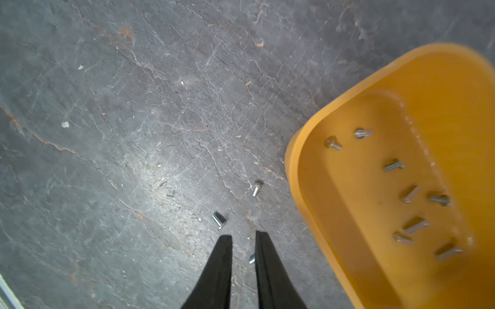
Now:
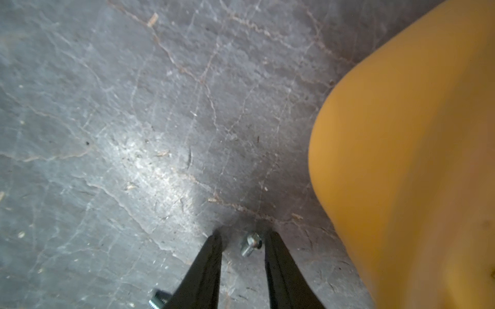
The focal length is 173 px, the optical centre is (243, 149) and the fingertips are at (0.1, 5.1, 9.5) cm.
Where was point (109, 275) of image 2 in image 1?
[194, 197]
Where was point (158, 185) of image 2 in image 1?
[233, 151]
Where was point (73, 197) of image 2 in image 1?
[191, 150]
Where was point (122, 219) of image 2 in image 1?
[211, 165]
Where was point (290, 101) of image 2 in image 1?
[298, 122]
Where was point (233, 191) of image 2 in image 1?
[267, 161]
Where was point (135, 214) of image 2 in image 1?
[218, 164]
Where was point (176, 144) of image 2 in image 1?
[245, 133]
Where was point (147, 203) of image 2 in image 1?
[225, 159]
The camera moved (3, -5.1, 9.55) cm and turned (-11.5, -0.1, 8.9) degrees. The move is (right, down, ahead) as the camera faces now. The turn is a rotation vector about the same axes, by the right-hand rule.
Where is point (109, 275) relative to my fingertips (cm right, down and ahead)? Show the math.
Same point in image 1: (194, 197)
Lens distortion: small
Without the rotation = (194, 197) rotated by (11.5, 0.1, -8.9) degrees = (201, 168)
Disparity in y = 168 - 275 = -107 px
Pixels from centre = 168 - 149 = 19 px
Depth = (focal length * move down - pixels from centre * move ahead) / disparity = (173 * (-5.1) - 19 * 9.55) / (-107) = (-882.3 - 181.45) / (-107) = -1063.75 / (-107) = 9.9 cm
Right of the camera: about -7.7 cm
Down from the camera: about 6.7 cm
From the fingertips = (right, down, depth) - fingertips = (-7.7, 6.7, 9.9) - (0.1, 5.1, 9.5) = (-7.8, 1.6, 0.4) cm
Between the fingers? no
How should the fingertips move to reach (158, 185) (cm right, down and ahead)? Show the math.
Same point in image 1: (233, 151)
Lens distortion: small
Without the rotation = (233, 151) rotated by (11.5, 0.1, -8.9) degrees = (231, 118)
Disparity in x = 231 - 158 = 73 px
Pixels from centre = 231 - 243 = -12 px
Depth = (focal length * move right - pixels from centre * move ahead) / disparity = (173 * 3 - (-12) * 9.55) / 73 = (519 - (-114.6)) / 73 = 633.6 / 73 = 8.7 cm
Right of the camera = (x - centre x) * depth / focal length = (158 - 243) * 8.7 / 173 = -4.3 cm
Down from the camera = (y - centre y) * depth / focal length = (185 - 149) * 8.7 / 173 = 1.8 cm
From the fingertips = (right, down, depth) - fingertips = (-4.3, 1.8, 8.7) - (0.1, 5.1, 9.5) = (-4.4, -3.3, -0.8) cm
Between the fingers? no
